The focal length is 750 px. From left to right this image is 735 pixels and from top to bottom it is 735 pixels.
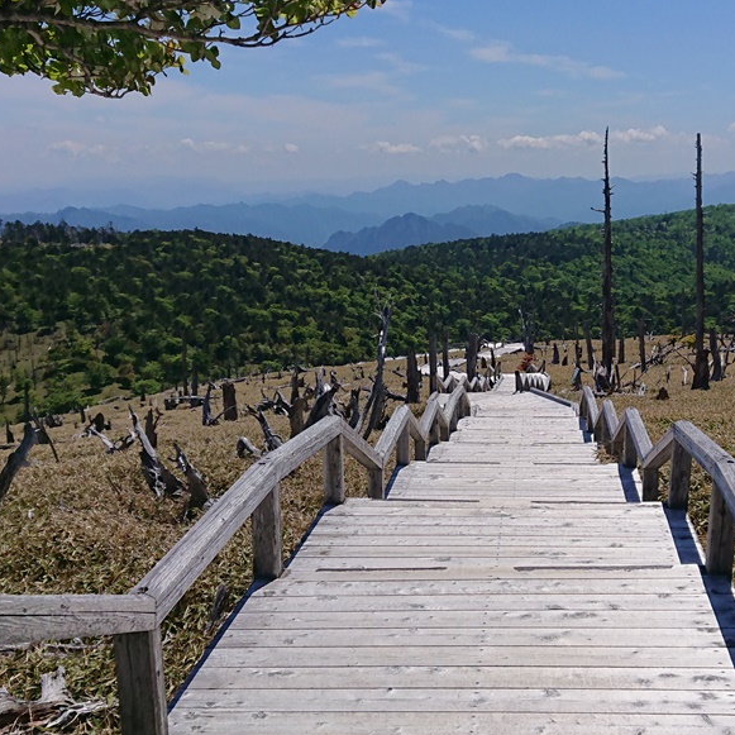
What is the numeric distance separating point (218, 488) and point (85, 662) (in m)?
4.75

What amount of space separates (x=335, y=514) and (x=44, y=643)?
7.36 feet

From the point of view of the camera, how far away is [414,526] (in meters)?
5.76

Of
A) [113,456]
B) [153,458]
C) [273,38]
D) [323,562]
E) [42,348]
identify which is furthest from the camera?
[42,348]

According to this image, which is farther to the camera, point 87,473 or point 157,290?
point 157,290

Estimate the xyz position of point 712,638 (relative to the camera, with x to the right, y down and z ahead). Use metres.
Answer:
(1.75, 1.37, 3.76)

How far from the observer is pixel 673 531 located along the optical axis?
5.37m

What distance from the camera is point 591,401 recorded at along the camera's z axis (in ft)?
45.1

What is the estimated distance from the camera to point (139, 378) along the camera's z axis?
65.1 m

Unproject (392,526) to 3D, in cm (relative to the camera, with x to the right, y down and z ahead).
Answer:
(20, 122, 575)

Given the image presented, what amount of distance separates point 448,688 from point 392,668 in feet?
1.04

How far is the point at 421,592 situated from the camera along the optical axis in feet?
14.6

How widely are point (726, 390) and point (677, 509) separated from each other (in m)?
19.6

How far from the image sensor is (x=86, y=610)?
9.22ft

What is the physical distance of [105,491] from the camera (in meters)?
9.11

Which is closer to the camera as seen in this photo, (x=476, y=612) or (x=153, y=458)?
(x=476, y=612)

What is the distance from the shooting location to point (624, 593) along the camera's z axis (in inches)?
170

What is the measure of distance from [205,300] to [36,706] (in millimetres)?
76812

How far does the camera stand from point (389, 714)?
325 centimetres

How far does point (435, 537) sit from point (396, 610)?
1.32 metres

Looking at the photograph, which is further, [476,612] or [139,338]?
[139,338]

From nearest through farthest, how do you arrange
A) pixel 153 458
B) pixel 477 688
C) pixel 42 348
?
pixel 477 688, pixel 153 458, pixel 42 348

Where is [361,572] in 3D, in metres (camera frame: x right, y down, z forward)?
(-0.04, 1.32, 4.85)
